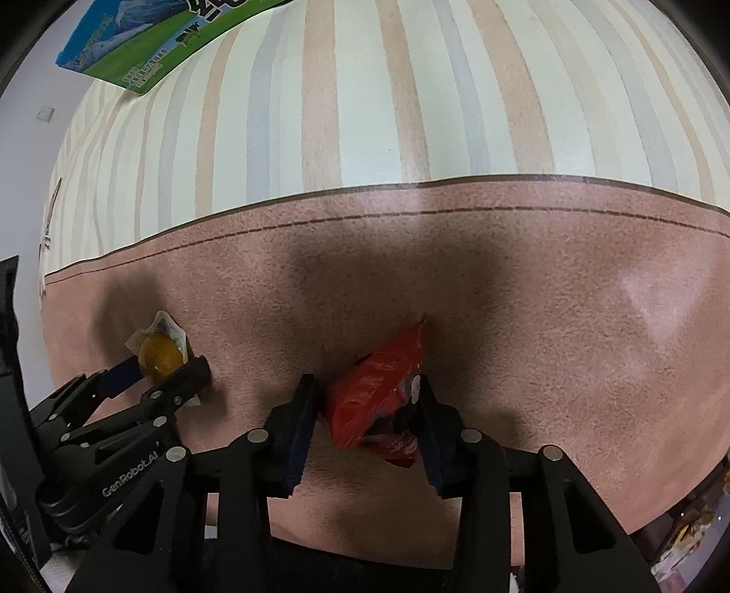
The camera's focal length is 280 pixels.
Estimate how far from the lens the point at (x=581, y=245) is. Roughly is fine. Spell it out.
Eight centimetres

Quick one: depth of the point at (x=570, y=319)? Roughly is fine. Spell it out.
Nine centimetres

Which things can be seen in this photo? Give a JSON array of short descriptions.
["black gripper fingers", "shiny red object", "small yellowish object with a pale wrapper", "brown surface with a stitched edge", "striped fabric", "part of a blue and green box"]

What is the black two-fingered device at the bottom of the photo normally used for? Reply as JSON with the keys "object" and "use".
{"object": "gripper", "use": "grasping and holding things"}

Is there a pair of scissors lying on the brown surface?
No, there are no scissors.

I want to know how far the point at (x=570, y=319) is from the point at (x=311, y=198). Roughly is fine. Spell it out.
Eleven centimetres

